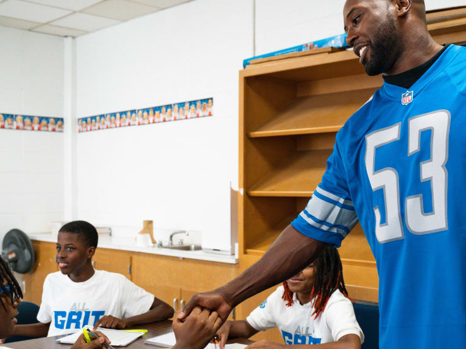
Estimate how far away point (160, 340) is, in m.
2.113
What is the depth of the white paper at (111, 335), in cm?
219.1
